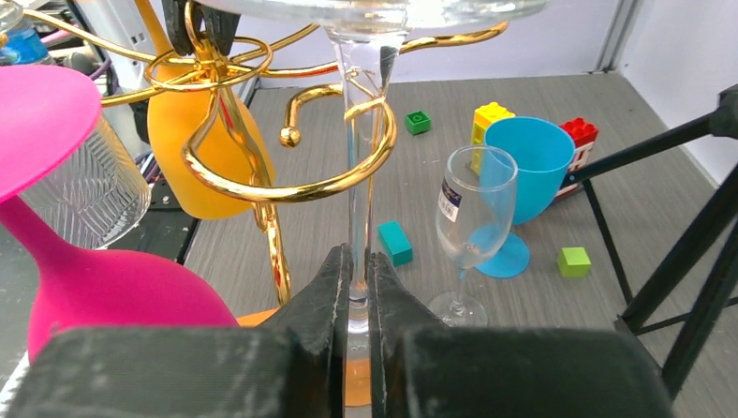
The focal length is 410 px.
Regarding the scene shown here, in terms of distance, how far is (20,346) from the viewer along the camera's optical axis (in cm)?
44.5

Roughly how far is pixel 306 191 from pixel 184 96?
0.202 m

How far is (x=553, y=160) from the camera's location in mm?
402

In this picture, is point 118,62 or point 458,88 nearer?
point 118,62

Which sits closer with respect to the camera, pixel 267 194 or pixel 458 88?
pixel 267 194

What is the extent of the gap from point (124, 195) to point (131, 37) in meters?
0.361

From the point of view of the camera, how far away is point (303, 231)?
0.538 m

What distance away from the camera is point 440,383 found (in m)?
0.031

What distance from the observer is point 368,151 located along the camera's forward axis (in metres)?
0.099

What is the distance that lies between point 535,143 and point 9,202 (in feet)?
1.344

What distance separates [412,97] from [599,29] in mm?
398

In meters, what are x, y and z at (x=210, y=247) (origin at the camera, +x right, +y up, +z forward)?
(-0.208, -0.051, 0.530)

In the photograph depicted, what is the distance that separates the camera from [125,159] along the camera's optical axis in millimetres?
226

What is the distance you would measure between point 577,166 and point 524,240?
0.374 feet

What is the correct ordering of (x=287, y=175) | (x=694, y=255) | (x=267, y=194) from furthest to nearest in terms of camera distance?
(x=287, y=175), (x=694, y=255), (x=267, y=194)

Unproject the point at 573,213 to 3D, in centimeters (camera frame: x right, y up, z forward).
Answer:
(26.8, -0.6, 53.0)

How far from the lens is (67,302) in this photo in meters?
0.138

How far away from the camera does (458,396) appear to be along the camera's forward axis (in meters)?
0.031

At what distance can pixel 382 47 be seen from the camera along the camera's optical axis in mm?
89

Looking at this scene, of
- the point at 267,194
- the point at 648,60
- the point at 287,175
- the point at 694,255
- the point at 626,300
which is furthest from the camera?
the point at 648,60

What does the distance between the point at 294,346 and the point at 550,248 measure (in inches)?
20.04

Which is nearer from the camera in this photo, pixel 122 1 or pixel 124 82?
pixel 122 1

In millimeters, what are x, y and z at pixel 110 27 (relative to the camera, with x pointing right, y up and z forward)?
(-307, 215, 474)
